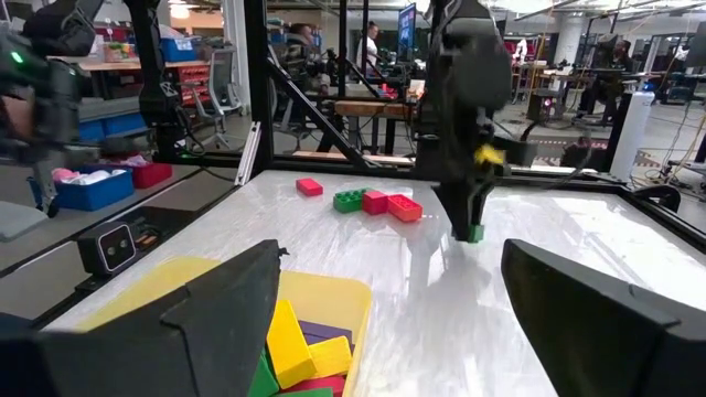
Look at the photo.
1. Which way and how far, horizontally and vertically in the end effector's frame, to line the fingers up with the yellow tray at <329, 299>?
Left by 30 mm / down by 126 mm
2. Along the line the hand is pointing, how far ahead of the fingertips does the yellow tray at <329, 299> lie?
155 mm
